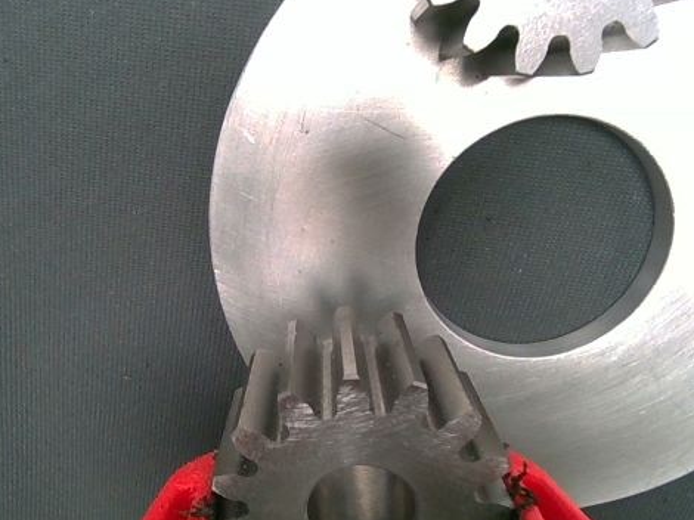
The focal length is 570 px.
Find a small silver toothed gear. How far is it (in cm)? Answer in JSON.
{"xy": [347, 464], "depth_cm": 7.5}
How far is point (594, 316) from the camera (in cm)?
12.3
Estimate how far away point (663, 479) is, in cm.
13.1
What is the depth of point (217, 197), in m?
0.11
